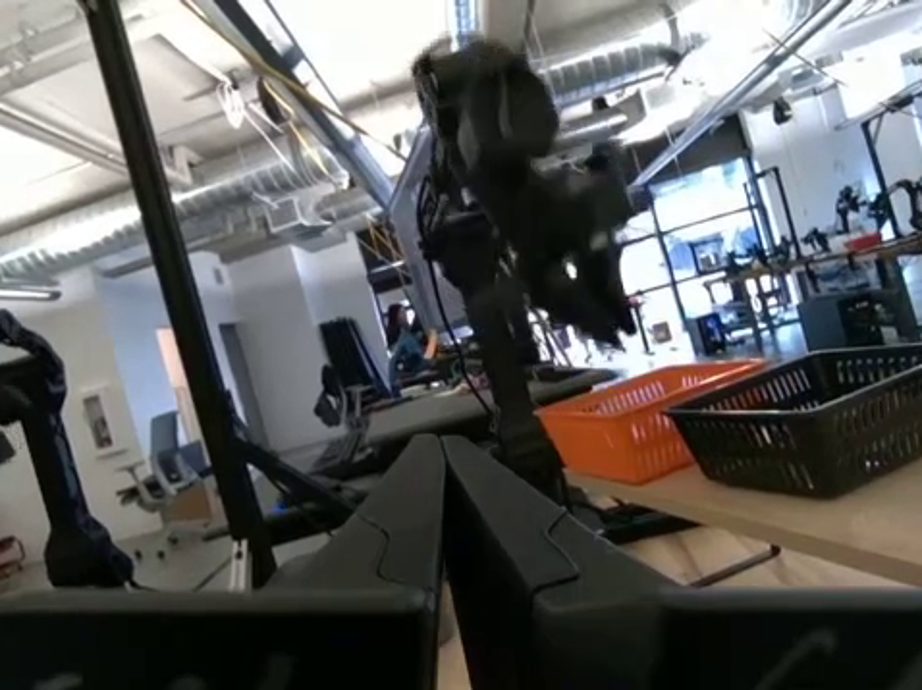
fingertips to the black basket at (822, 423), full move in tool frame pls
8.6 in right, 3.7 in down and 7.7 in forward
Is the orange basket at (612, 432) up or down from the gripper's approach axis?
down
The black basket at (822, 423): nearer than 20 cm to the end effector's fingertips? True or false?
false
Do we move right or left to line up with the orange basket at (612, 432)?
right
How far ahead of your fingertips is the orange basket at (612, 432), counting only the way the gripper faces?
12.9 in
